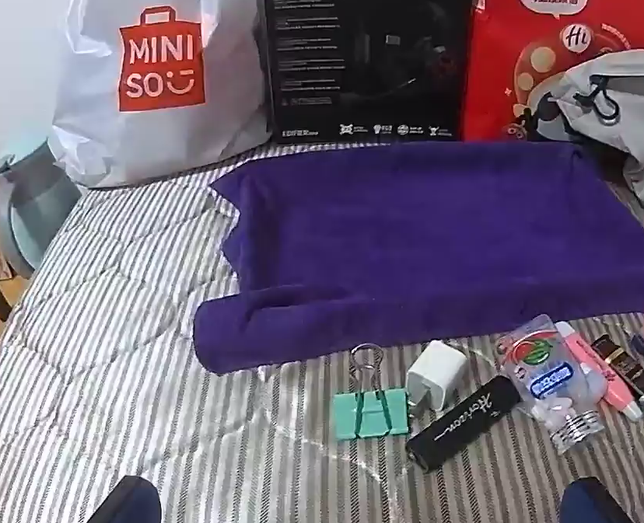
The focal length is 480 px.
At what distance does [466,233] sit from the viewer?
0.393 meters

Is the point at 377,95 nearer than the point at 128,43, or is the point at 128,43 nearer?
the point at 128,43

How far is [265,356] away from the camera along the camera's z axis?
0.956 feet

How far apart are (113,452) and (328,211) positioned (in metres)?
0.266

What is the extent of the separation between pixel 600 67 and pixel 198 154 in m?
0.413

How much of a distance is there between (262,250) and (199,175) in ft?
0.661

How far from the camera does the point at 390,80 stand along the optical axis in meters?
0.489

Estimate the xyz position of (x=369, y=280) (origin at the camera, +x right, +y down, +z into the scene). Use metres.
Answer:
(0.035, 0.014, 0.352)

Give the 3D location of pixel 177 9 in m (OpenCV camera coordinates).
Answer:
(-0.136, -0.239, 0.389)

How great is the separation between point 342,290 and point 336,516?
0.542 feet

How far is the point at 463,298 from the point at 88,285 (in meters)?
0.310

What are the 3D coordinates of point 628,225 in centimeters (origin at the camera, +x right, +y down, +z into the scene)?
(26.7, -4.2, 35.9)

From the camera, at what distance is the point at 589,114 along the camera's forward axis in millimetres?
410

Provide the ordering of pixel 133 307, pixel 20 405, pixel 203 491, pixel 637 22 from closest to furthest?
pixel 203 491, pixel 20 405, pixel 133 307, pixel 637 22

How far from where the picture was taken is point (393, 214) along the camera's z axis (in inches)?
16.42

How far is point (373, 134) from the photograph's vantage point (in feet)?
1.742

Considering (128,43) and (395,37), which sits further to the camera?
(395,37)

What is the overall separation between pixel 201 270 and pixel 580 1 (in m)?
0.454

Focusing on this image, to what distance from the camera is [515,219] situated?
0.406 meters

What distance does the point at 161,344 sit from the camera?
0.326 metres

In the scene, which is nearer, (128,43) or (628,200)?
(128,43)

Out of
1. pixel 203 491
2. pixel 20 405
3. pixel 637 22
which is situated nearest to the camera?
pixel 203 491

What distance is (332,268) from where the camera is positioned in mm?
364
